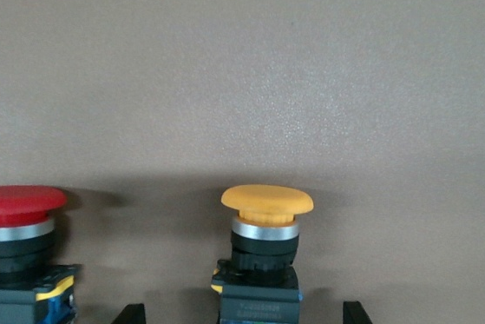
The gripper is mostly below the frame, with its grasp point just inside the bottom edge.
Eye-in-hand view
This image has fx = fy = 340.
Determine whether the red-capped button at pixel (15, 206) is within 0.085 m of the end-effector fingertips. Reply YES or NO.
NO
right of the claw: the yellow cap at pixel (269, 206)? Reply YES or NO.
YES
